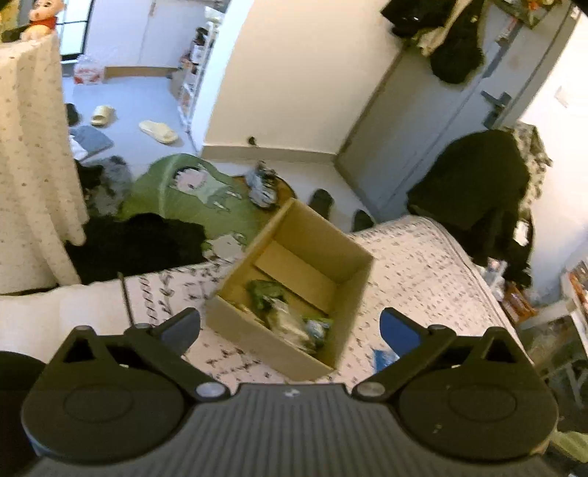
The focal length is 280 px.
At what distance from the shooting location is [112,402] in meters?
0.046

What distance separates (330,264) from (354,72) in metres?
1.267

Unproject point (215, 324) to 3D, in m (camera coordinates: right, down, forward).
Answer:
(-0.089, 0.094, 0.303)

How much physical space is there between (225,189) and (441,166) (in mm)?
872

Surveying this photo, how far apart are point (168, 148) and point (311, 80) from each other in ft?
2.549

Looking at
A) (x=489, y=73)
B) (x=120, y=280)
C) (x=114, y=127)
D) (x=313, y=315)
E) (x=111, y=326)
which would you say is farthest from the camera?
(x=114, y=127)

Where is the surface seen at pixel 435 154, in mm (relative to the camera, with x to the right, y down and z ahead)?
(723, -452, 1184)

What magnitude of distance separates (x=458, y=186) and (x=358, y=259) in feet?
1.743

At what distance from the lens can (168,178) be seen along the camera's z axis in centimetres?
106.5

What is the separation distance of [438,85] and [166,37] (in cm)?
191.1

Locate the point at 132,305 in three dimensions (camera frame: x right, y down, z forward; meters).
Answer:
(-0.196, 0.075, 0.290)

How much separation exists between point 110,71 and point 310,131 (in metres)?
1.636

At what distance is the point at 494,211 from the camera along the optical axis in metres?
0.612

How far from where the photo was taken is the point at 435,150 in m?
1.182

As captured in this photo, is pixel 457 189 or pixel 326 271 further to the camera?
pixel 457 189

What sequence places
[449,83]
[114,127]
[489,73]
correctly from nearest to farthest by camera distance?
[489,73], [449,83], [114,127]

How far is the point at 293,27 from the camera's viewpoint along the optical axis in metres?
0.895

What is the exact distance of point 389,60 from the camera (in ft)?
3.996

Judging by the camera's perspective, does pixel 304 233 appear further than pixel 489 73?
No

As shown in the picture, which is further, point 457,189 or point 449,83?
point 449,83

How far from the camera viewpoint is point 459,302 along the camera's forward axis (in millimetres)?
558

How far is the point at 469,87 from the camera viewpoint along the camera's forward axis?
94.3cm

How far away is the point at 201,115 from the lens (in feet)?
3.871
